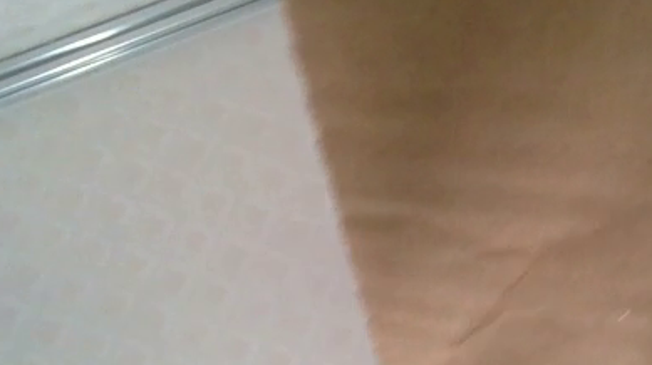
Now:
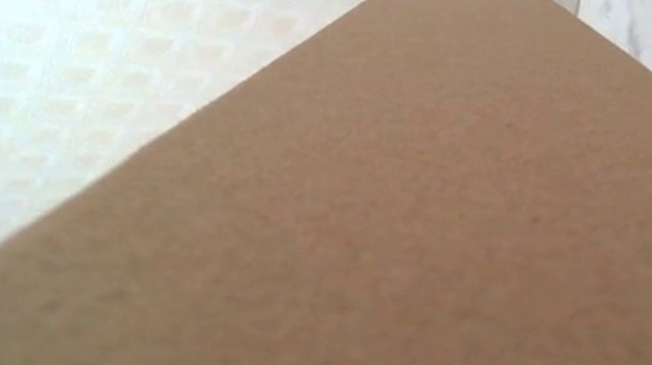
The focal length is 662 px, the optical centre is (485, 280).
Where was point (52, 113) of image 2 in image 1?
out of view
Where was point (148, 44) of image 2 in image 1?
out of view
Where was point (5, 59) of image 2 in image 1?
out of view
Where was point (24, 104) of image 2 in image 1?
out of view
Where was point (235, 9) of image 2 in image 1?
out of view
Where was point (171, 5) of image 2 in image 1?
out of view
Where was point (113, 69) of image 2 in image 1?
out of view
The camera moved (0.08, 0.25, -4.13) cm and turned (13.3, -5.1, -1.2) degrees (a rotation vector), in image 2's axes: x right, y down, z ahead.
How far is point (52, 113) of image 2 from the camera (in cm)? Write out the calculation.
In image 1: out of view, so can't triangulate
Depth ≈ 59.4 cm
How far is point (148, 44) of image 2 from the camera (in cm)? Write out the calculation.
In image 1: out of view, so can't triangulate
Depth ≈ 56.4 cm
